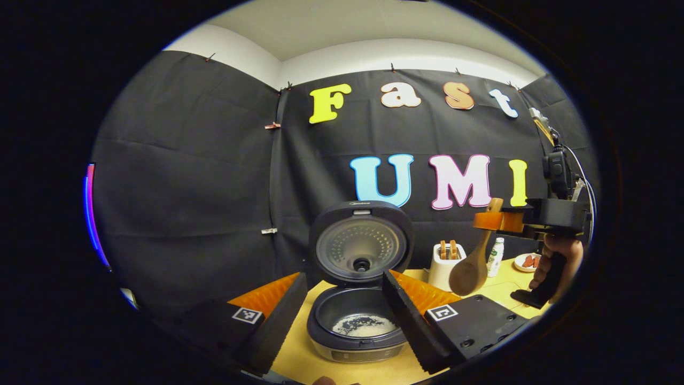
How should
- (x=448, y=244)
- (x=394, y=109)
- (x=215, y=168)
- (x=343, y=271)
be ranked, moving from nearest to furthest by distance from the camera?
1. (x=343, y=271)
2. (x=448, y=244)
3. (x=215, y=168)
4. (x=394, y=109)

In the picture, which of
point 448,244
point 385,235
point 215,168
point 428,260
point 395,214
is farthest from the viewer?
point 428,260

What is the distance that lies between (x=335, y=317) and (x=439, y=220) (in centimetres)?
71.0

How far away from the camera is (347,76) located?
36.63 inches

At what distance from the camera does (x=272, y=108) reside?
1.002 meters

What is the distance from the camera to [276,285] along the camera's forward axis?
0.373ft

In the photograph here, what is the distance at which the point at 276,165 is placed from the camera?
1000mm

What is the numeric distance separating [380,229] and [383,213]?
50mm

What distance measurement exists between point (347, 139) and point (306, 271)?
0.950m

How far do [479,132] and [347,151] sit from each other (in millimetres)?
789

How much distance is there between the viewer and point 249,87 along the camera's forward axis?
0.786 metres

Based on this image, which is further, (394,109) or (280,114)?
(280,114)

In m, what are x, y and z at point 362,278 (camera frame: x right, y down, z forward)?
(0.054, 0.246, 0.388)

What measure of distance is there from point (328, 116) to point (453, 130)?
29.19 inches

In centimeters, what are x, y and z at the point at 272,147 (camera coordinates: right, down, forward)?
(-44.7, -34.1, 100.6)

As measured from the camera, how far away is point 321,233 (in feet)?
1.129

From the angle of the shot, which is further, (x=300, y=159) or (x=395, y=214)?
(x=300, y=159)

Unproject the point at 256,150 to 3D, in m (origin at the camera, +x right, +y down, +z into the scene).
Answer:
(-0.500, -0.292, 0.885)

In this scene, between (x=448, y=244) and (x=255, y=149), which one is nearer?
(x=448, y=244)

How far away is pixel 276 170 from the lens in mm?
996

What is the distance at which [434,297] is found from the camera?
82mm

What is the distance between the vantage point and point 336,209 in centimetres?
32.6

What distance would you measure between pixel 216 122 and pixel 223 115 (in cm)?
6.6
